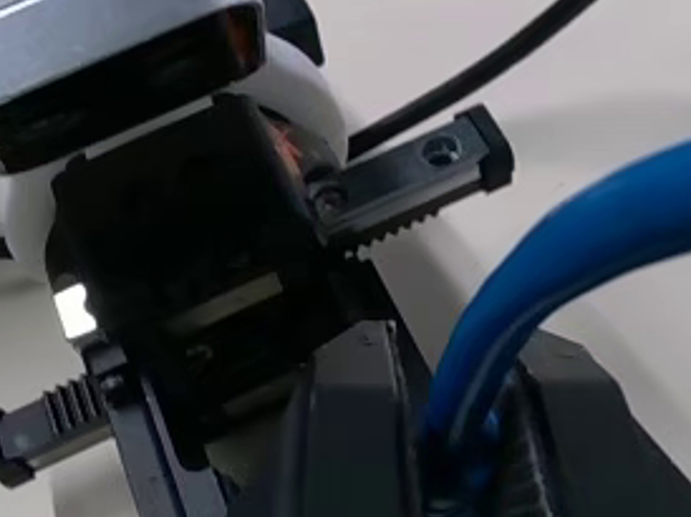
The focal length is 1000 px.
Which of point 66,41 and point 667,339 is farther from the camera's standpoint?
point 667,339

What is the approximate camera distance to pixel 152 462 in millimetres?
152

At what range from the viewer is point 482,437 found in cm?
8.1

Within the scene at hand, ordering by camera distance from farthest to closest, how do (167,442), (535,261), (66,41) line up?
(167,442) → (66,41) → (535,261)

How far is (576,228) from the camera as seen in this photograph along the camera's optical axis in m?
0.061

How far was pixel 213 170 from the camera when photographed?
0.155 m

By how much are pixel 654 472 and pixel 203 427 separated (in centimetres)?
11.1

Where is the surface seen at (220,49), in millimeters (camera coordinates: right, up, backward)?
(-16, 26, -126)

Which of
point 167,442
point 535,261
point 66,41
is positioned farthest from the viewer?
point 167,442

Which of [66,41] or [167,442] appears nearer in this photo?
[66,41]

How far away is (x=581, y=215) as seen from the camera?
0.061 m

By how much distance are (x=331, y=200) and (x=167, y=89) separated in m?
0.038

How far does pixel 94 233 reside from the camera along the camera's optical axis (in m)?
0.153

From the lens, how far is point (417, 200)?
162 mm

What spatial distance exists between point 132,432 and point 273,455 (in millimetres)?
87

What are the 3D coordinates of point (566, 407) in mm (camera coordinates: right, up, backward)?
(17, -11, -76)

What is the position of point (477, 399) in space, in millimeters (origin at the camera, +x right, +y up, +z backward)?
(10, -11, -76)

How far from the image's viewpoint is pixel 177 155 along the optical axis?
0.156 metres

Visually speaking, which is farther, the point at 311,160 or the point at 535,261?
the point at 311,160

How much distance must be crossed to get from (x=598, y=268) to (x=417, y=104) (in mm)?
176

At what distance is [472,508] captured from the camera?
8.7cm
